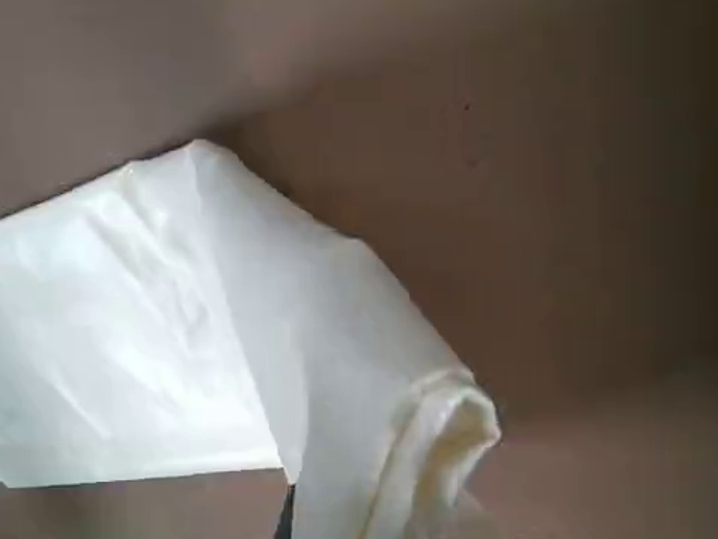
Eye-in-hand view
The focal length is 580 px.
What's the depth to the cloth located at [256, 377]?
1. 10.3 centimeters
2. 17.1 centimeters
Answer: 2
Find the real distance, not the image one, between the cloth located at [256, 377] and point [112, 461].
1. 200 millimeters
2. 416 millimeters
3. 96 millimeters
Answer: 2
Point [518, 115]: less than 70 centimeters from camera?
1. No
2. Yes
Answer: 2
